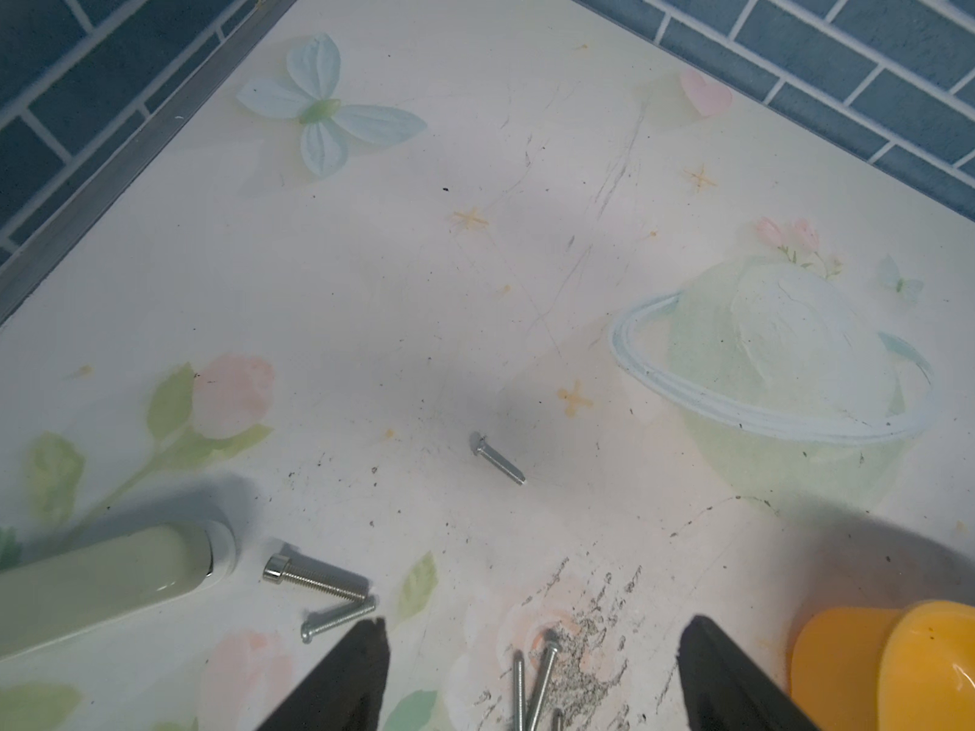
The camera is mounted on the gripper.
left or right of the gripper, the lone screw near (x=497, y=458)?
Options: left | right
left
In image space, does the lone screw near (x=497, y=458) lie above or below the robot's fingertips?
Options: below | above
above
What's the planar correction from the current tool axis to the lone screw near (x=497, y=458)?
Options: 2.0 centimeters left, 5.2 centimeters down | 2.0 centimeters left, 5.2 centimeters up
2.0 centimeters left, 5.2 centimeters down
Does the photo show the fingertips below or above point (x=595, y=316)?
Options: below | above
below
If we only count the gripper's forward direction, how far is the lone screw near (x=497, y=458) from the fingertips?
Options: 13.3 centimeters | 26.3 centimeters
13.3 centimeters
